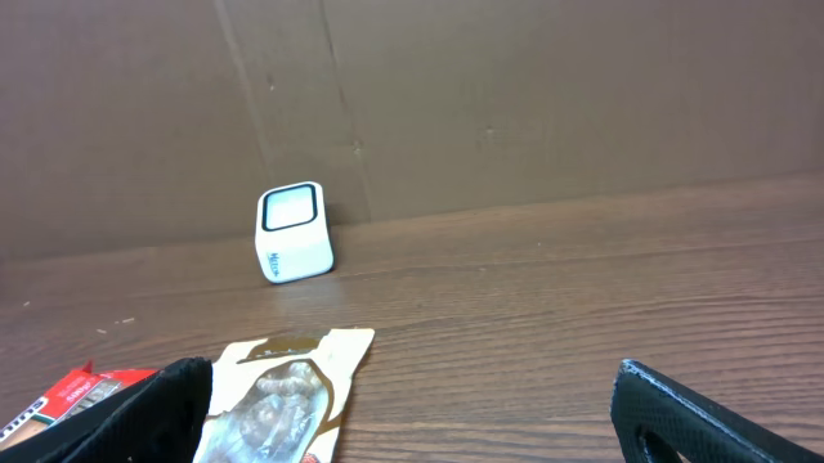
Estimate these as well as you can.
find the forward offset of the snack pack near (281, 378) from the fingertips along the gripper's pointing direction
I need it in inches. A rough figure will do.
7 inches.
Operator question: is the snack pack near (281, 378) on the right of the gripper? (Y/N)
N.
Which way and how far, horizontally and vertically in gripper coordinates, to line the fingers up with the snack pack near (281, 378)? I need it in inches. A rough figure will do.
Left 4 inches, then down 7 inches.
